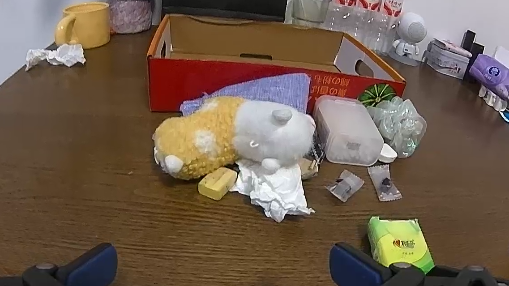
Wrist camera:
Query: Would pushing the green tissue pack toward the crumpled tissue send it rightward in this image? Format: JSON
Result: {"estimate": "no"}
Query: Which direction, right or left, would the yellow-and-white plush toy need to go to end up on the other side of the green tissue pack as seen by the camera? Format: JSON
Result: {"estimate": "right"}
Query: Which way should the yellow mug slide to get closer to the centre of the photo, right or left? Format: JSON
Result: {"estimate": "right"}
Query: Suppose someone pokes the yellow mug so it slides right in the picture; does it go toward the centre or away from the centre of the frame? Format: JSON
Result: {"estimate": "toward the centre"}
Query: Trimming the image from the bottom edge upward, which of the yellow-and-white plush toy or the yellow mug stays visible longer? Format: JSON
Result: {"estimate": "the yellow mug"}
